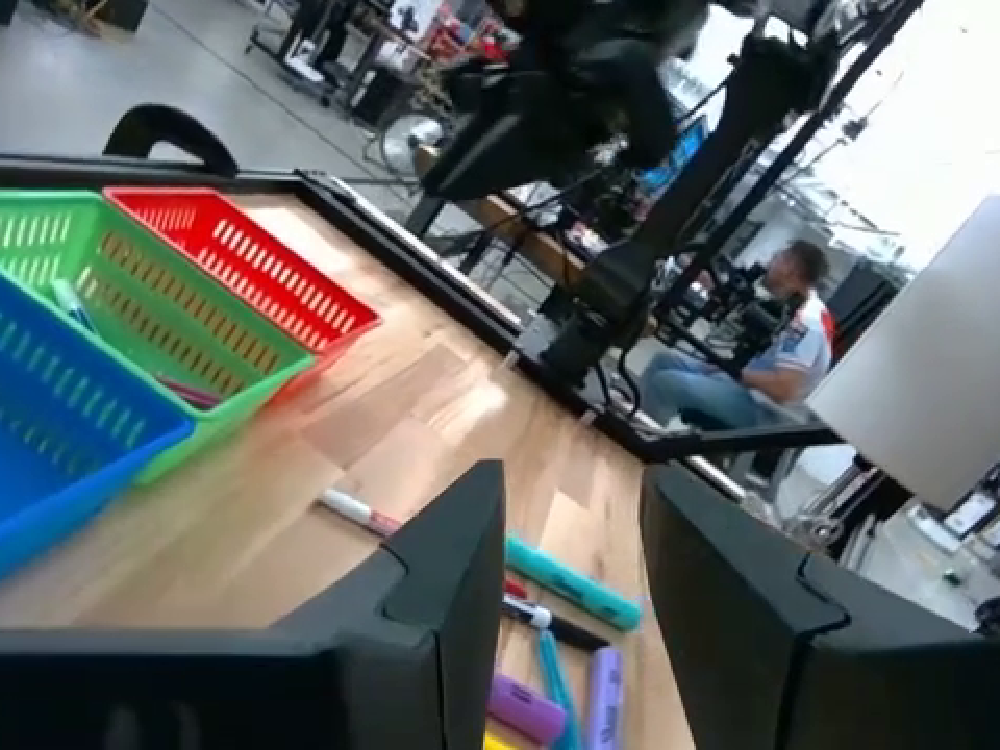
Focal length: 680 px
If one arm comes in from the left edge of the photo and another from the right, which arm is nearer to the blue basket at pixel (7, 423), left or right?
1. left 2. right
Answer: 1. left
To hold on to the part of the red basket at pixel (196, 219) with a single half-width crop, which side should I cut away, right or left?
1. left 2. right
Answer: 2. right
